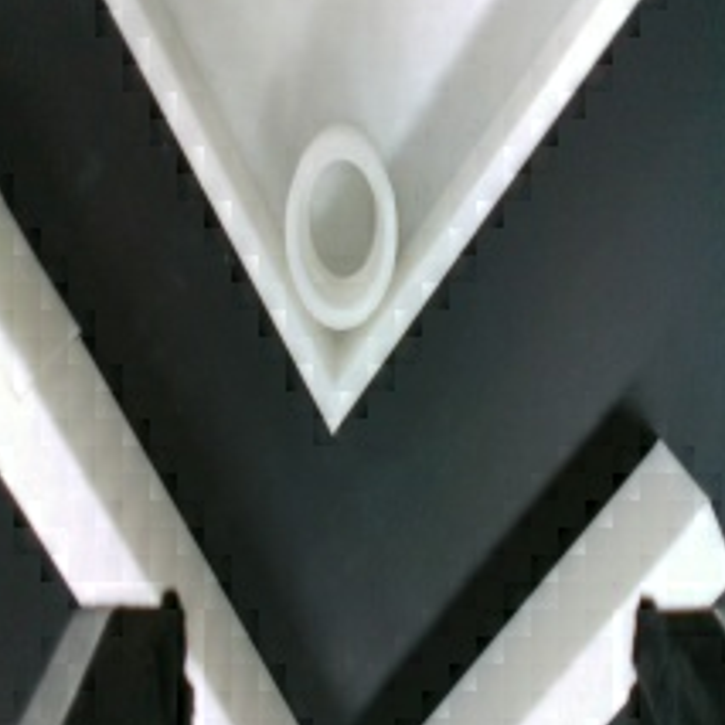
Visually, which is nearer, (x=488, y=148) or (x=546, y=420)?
(x=488, y=148)

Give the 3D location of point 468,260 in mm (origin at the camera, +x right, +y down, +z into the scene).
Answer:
(38, -20, 190)

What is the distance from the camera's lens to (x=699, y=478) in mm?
207

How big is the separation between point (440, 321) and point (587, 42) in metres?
0.069

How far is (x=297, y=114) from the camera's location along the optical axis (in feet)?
0.592

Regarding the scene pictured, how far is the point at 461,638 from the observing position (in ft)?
0.706

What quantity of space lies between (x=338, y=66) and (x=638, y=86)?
0.335 ft

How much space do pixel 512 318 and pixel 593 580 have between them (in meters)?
0.062

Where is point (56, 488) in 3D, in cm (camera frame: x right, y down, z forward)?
(-9.5, 2.2, 17.0)

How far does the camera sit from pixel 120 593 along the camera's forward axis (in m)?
0.178

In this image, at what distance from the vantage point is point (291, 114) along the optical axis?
180 millimetres

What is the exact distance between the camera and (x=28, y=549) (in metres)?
0.208

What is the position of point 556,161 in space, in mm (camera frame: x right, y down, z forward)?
(67, -39, 185)

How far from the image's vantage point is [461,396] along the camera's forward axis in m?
0.198

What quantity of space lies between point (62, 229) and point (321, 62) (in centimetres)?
9.3

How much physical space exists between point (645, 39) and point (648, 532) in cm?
9.6

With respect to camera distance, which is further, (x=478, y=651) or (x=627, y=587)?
(x=478, y=651)

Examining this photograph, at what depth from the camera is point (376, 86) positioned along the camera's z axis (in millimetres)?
180

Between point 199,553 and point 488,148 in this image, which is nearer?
point 488,148

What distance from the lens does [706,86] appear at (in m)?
0.183

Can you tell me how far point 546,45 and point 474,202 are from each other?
41 millimetres
